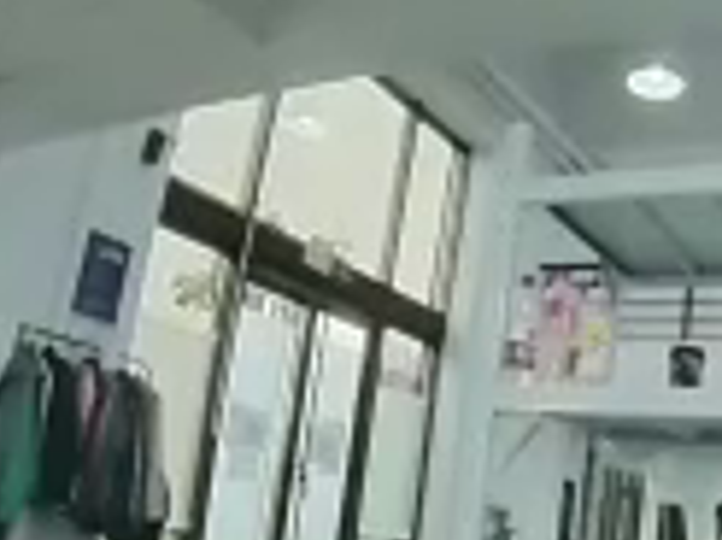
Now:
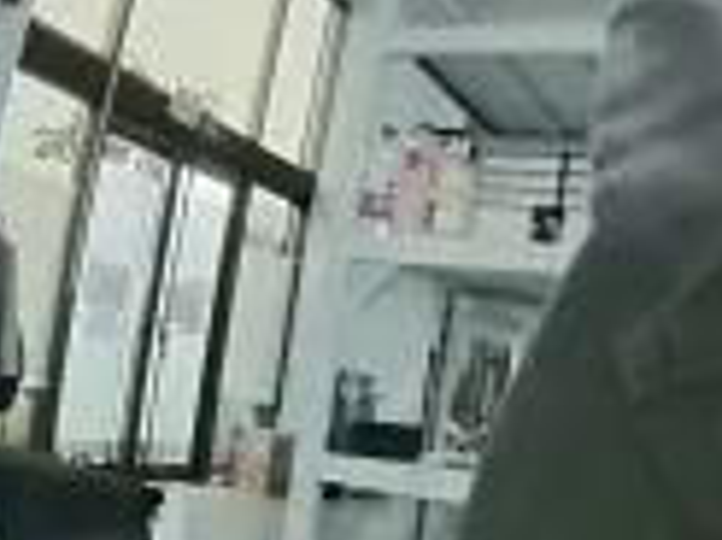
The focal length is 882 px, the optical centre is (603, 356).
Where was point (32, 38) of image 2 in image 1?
[171, 194]
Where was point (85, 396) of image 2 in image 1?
[227, 535]
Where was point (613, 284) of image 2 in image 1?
moved
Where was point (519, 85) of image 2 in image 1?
[651, 225]
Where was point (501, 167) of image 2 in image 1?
[636, 309]
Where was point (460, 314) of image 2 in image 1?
[599, 451]
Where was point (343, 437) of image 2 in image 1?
out of view
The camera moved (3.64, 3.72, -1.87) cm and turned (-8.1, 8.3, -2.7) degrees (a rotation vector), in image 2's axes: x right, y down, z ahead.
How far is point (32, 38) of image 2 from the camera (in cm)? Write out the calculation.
Same point in image 1: (171, 194)
Lens distortion: too large to triangulate
Depth ≈ 364.9 cm
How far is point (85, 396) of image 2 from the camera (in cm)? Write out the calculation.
Same point in image 1: (227, 535)
Lens distortion: too large to triangulate
Depth ≈ 411.4 cm
